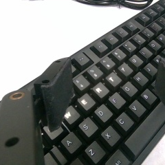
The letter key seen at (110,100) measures 1.6 cm across.
